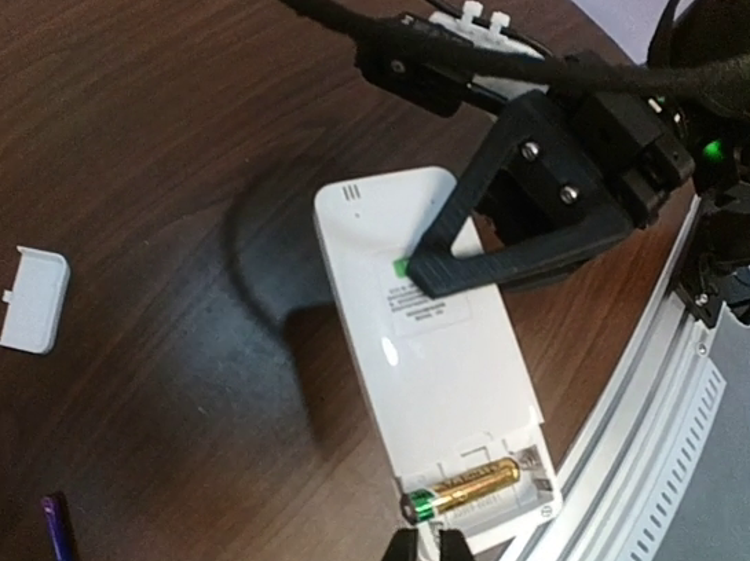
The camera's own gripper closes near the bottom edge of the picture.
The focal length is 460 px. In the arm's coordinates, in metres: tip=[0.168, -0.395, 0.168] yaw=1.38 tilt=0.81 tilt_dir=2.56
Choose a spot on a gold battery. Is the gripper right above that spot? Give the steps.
Gold battery: pixel (427, 503)
Going straight down, the gripper lands at: (319, 488)
Error right in the image ~ 0.014 m
Error up in the image ~ 0.006 m, after correcting for the viewing angle (in raw pixels, the point is below the landing spot)
Image right, in the arm's axes = (cos(yaw), sin(yaw)) = (cos(1.38), sin(1.38)) = (0.190, 0.982)
Image up, in the arm's axes = (-sin(yaw), cos(yaw)) = (-0.982, 0.190)
Move = error right * image right + error up * image up = 0.014 * (0.190, 0.982) + 0.006 * (-0.982, 0.190) = (-0.003, 0.015) m
Target = tip + move = (0.168, -0.395) + (-0.003, 0.015) = (0.165, -0.380) m
Distance to move = sqrt((-0.003)**2 + 0.015**2) = 0.015 m
Lined up (within 0.02 m)? 0.015 < 0.02, so yes
